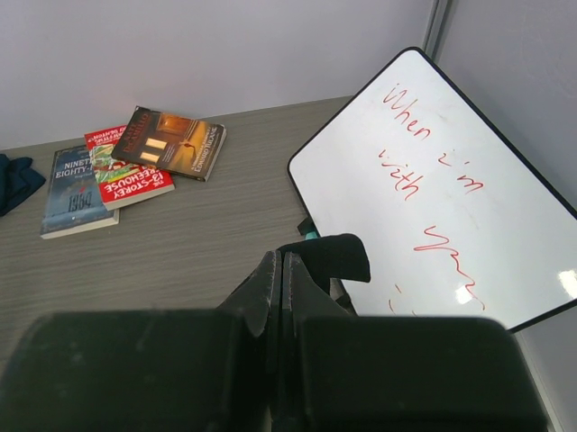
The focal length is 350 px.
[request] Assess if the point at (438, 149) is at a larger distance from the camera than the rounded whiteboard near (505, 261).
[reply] yes
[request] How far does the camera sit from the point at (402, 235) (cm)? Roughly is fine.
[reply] The point at (402, 235) sits about 49 cm away.
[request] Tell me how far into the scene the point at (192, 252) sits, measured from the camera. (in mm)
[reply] It's roughly 623 mm from the lens.
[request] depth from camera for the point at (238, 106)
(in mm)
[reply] I'd estimate 770 mm.
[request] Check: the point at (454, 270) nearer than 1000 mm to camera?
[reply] yes
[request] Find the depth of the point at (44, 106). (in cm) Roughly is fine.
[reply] Approximately 71 cm.
